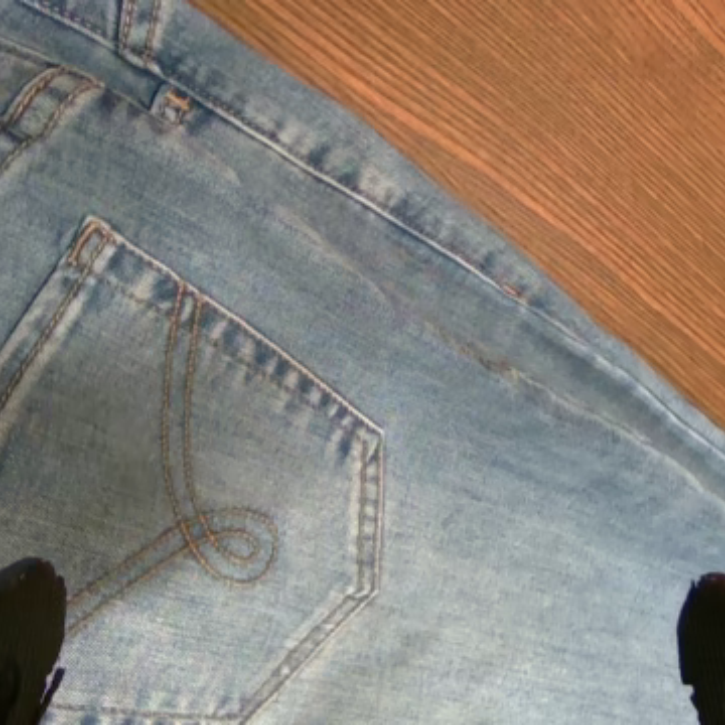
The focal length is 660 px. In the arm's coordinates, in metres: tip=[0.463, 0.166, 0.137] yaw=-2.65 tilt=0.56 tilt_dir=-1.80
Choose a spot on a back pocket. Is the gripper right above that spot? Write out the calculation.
Back pocket: pixel (162, 462)
Spot straight below the gripper: (216, 441)
Offset right in the image ≈ -0.019 m
Offset up in the image ≈ -0.006 m
Image right, in the arm's axes = (cos(yaw), sin(yaw)) = (cos(-2.65), sin(-2.65)) = (-0.882, -0.472)
Image up, in the arm's axes = (-sin(yaw), cos(yaw)) = (0.472, -0.882)
Move = offset right × image right + offset up × image up = -0.019 × (-0.882, -0.472) + (-0.006) × (0.472, -0.882) = (0.014, 0.014) m
Target = tip + move = (0.463, 0.166) + (0.014, 0.014) = (0.477, 0.180) m
Length of the move = √(0.014² + 0.014²) = 0.01980 m
Lined up (within 0.02 m)? 0.01980 < 0.02, so yes
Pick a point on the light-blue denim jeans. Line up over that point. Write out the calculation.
Light-blue denim jeans: pixel (143, 349)
Spot straight below the gripper: (216, 441)
Offset right in the image ≈ -0.025 m
Offset up in the image ≈ 0.032 m
Image right, in the arm's axes = (cos(yaw), sin(yaw)) = (cos(-2.65), sin(-2.65)) = (-0.882, -0.472)
Image up, in the arm's axes = (-sin(yaw), cos(yaw)) = (0.472, -0.882)
Move = offset right × image right + offset up × image up = -0.025 × (-0.882, -0.472) + 0.032 × (0.472, -0.882) = (0.037, -0.016) m
Target = tip + move = (0.463, 0.166) + (0.037, -0.016) = (0.500, 0.150) m
Length of the move = √(0.037² + (-0.016)²) = 0.040 m
Already lined up (within 0.02 m)? 0.040 ≥ 0.02, so no
